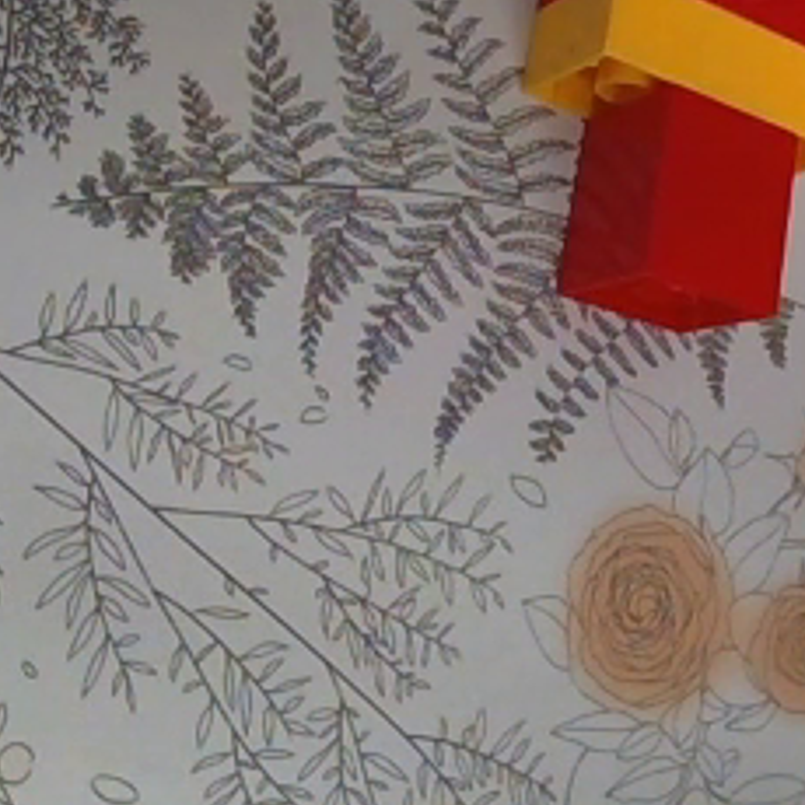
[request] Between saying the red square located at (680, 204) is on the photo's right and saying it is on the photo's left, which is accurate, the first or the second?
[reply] the first
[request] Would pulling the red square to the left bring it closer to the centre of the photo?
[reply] yes
